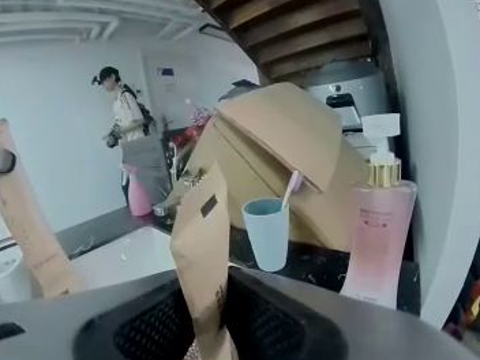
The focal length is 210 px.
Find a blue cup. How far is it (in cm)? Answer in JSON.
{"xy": [263, 232], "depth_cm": 32.4}
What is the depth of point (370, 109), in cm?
104.7
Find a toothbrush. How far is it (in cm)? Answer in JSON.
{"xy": [289, 191], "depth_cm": 33.4}
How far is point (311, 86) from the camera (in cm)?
125.9
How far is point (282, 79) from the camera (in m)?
2.436
